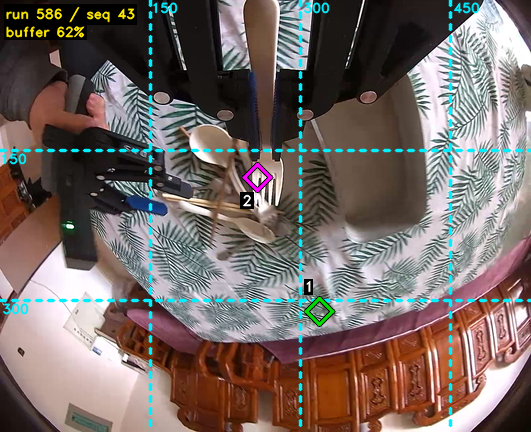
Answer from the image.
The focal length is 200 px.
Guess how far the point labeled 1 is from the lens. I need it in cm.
Roughly 43.6 centimetres
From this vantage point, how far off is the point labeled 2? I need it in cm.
Roughly 15.4 centimetres
